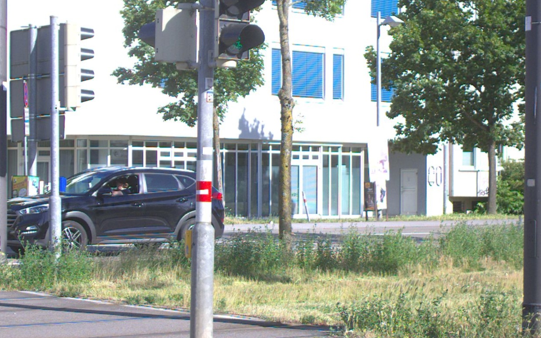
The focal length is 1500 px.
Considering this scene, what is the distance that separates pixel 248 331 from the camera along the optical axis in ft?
45.4

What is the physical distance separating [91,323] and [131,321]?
76cm

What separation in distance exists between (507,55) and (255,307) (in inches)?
1201

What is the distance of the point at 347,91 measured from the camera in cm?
5801

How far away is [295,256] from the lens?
21014 millimetres

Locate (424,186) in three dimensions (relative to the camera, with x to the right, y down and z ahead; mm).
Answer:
(6481, 732, 63439)

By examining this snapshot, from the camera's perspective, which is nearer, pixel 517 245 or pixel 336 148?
pixel 517 245

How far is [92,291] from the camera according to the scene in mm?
18120

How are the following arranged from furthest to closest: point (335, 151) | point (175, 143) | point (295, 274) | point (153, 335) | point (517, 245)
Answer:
point (335, 151) > point (175, 143) > point (517, 245) > point (295, 274) > point (153, 335)

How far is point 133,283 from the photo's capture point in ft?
62.5

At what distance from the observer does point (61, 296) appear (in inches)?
708

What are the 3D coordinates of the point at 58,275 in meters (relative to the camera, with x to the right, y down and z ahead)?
(-2.67, 1.33, 18.79)

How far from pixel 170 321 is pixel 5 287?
479 centimetres

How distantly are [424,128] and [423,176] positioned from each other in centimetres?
1463

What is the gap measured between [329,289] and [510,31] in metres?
29.5

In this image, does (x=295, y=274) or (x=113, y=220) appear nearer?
(x=295, y=274)

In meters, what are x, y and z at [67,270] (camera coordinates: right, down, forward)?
(-2.57, 1.27, 18.93)

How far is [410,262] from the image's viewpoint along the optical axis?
21923 mm

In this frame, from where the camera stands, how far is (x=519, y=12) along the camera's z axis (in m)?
46.8

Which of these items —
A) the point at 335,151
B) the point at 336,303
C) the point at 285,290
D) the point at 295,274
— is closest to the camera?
the point at 336,303

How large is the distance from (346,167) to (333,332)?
146 ft

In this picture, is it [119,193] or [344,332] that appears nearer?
[344,332]

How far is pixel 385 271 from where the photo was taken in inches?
852
